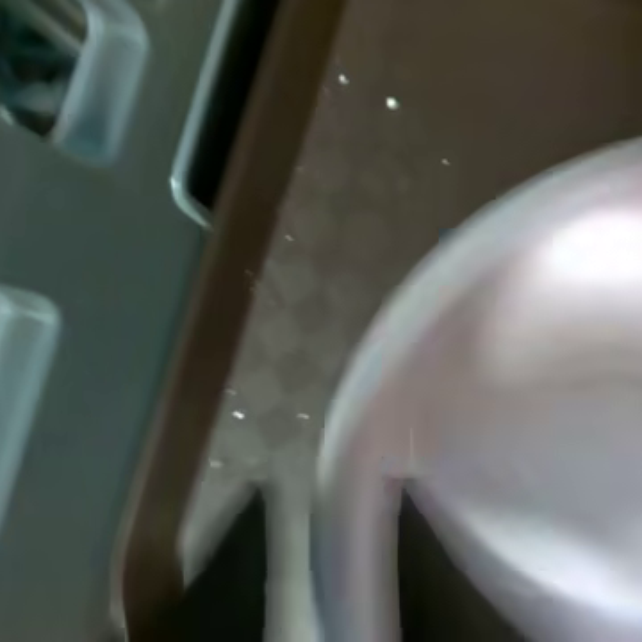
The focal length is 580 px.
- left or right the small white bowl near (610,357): right
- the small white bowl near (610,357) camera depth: 11.0 centimeters
